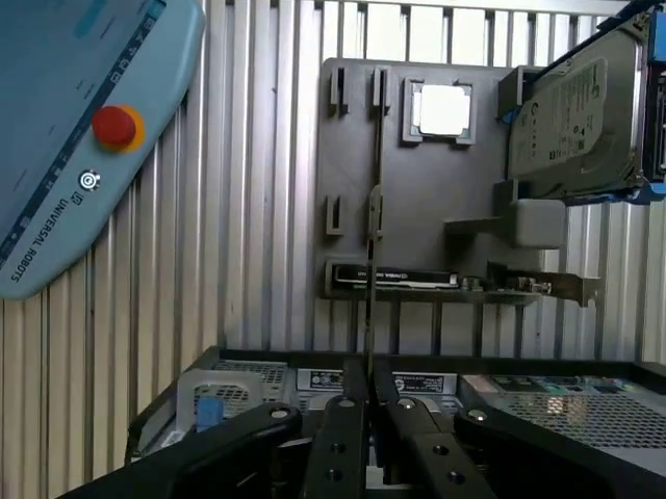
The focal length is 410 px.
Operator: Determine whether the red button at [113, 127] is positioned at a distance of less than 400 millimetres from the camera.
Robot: Yep.
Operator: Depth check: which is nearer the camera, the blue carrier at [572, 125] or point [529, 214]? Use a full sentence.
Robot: When the blue carrier at [572, 125] and point [529, 214] are compared by distance to the camera, the closer is point [529, 214].
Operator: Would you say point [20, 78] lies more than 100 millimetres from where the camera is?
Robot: Yep.
